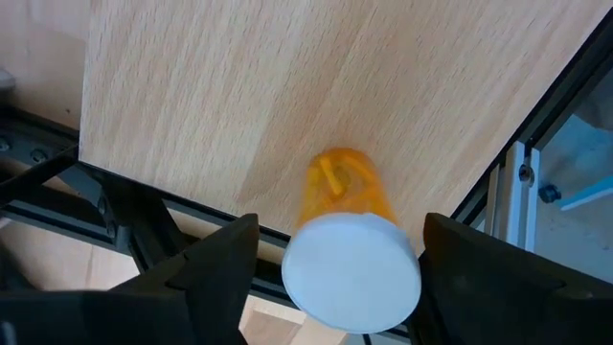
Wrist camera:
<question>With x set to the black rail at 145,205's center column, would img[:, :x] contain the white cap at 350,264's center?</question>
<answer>No.</answer>
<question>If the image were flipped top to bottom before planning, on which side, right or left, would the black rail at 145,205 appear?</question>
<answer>Left.</answer>
